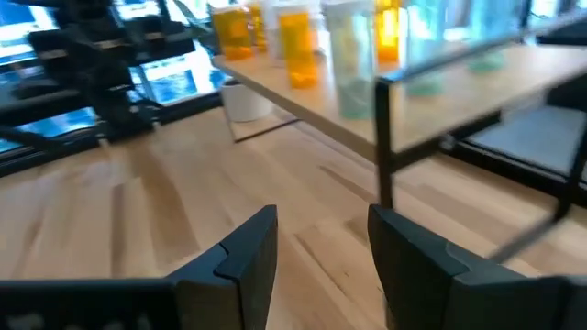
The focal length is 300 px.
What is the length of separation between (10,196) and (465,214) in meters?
0.663

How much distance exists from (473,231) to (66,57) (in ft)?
1.896

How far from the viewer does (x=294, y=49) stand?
22.9cm

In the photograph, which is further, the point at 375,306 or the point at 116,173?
the point at 116,173

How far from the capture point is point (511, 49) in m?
0.241

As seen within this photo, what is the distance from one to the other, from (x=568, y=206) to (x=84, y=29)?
65.6cm

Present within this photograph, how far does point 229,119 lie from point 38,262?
381mm

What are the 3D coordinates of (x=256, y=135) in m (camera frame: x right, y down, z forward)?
(-0.076, -0.054, 0.535)

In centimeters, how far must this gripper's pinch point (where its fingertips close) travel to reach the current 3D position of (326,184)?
26.4

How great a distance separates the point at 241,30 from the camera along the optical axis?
0.382 meters

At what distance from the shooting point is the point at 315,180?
0.384 metres

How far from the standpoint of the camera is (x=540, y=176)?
1.045 feet

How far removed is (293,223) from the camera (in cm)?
32.2

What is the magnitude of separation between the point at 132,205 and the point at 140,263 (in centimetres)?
12.4

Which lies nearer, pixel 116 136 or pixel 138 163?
pixel 138 163

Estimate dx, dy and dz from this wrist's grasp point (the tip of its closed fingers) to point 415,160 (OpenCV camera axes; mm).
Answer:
(45, -21, 32)

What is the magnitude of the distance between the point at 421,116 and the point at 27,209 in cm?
55.2

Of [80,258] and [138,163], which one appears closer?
[80,258]

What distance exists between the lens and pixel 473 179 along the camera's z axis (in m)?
0.336

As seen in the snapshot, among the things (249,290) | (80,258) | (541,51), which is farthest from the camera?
(80,258)

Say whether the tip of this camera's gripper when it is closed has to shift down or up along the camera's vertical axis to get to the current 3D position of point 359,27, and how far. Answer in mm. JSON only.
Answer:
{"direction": "up", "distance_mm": 96}

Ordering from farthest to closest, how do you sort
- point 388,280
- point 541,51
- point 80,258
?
point 80,258
point 541,51
point 388,280

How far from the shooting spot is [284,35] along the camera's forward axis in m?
0.226

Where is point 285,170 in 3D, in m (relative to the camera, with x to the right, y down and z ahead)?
(-0.018, 0.007, 0.418)

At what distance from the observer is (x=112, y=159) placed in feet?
1.784

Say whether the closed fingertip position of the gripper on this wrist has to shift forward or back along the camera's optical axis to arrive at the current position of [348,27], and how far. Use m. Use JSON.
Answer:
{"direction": "forward", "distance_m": 0.057}

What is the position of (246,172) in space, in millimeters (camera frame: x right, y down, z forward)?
(-75, 11, 427)
